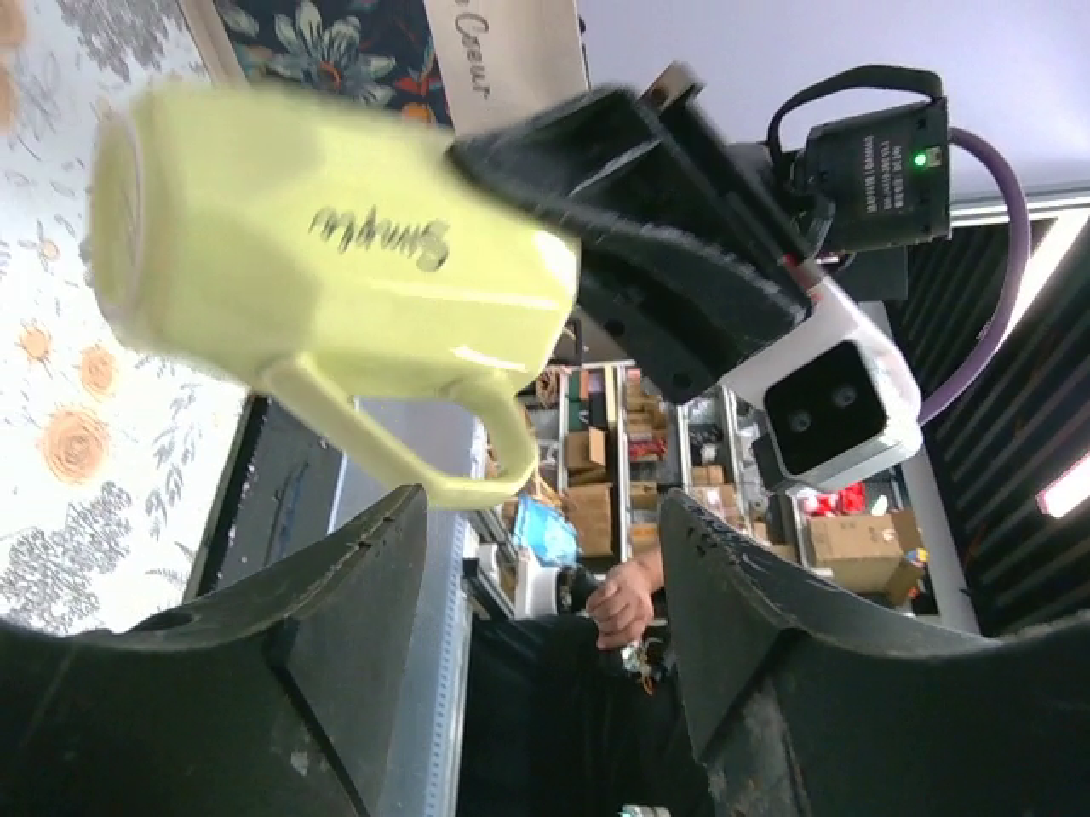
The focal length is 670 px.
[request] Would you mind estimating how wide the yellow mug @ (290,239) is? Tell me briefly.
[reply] Maybe 8.0 cm.
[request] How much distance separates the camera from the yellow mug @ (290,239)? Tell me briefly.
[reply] The depth is 14.6 cm.
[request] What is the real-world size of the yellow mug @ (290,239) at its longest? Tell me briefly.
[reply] 12.6 cm.
